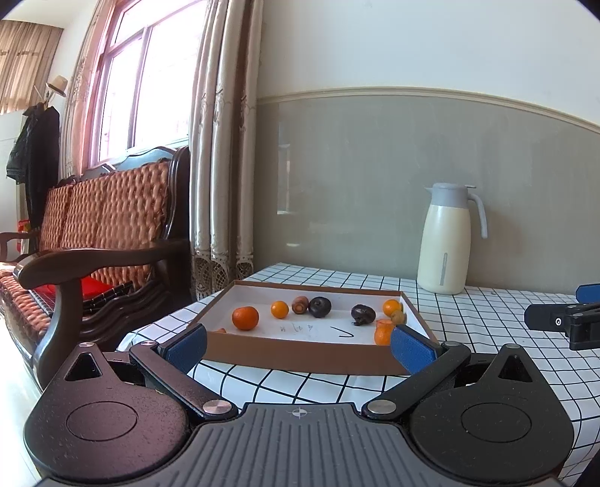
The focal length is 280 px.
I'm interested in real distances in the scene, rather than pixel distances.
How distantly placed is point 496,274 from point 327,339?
0.60 m

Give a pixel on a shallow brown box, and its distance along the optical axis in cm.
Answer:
(300, 358), 33.4 cm

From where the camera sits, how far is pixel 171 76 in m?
1.13

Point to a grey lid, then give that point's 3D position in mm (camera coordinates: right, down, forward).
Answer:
[449,196], at (360, -150, 598)

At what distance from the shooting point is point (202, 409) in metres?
0.06

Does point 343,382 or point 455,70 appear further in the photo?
point 455,70

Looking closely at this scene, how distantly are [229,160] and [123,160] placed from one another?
692 mm

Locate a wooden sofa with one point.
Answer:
[94,240]

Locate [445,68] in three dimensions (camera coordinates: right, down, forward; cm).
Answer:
(44.9, -58.6, 62.9)

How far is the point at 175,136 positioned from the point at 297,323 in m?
1.15

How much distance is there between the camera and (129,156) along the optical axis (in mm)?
1055

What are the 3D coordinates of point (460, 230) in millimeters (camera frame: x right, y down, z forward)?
(388, -68, 596)

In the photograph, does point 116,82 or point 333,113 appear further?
point 116,82

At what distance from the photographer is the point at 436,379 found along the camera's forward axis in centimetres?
7.0

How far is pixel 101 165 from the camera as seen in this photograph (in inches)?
46.19

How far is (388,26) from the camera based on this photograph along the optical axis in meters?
0.66

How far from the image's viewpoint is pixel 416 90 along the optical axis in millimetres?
675

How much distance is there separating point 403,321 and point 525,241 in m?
0.53

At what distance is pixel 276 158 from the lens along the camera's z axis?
0.88 metres

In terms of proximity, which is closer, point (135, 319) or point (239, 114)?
point (135, 319)
